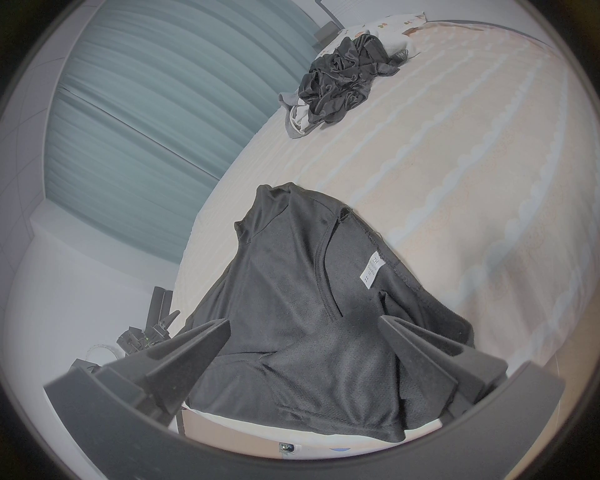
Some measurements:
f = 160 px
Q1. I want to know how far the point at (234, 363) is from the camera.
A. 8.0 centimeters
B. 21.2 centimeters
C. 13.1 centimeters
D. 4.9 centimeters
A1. B. 21.2 centimeters

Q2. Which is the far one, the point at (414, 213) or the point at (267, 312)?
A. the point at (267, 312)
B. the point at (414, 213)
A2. A. the point at (267, 312)

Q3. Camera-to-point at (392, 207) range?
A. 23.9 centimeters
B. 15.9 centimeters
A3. B. 15.9 centimeters

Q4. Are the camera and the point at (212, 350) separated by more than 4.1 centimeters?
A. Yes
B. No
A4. A. Yes

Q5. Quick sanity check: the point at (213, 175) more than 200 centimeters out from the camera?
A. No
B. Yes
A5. A. No

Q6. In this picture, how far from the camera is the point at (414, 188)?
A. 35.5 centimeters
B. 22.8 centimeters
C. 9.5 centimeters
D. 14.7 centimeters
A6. D. 14.7 centimeters

